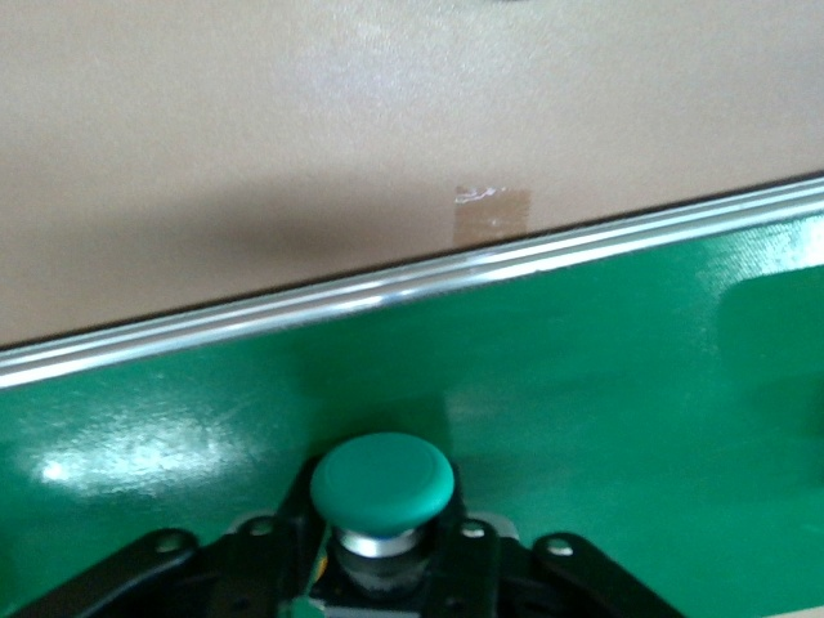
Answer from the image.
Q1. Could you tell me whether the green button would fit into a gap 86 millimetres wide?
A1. yes

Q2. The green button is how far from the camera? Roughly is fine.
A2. 128 millimetres

